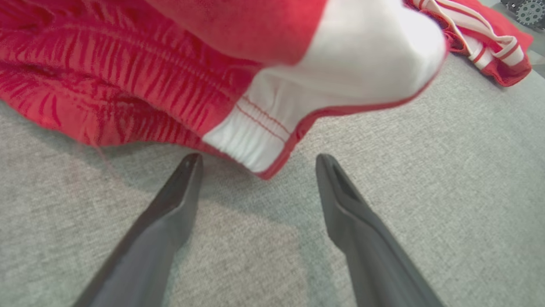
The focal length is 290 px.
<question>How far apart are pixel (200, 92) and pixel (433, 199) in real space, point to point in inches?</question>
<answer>4.9</answer>
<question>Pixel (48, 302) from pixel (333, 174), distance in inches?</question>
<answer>3.5</answer>
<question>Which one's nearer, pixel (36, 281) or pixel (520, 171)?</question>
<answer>pixel (36, 281)</answer>
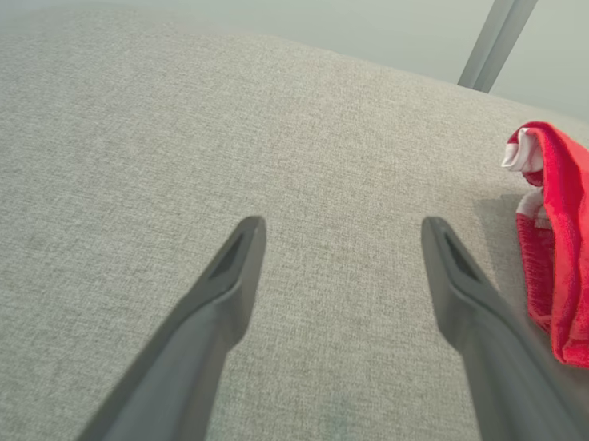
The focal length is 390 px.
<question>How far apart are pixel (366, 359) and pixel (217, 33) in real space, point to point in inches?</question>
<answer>12.6</answer>
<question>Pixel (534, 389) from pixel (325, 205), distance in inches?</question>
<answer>6.3</answer>
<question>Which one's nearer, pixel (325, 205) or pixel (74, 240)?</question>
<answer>pixel (74, 240)</answer>
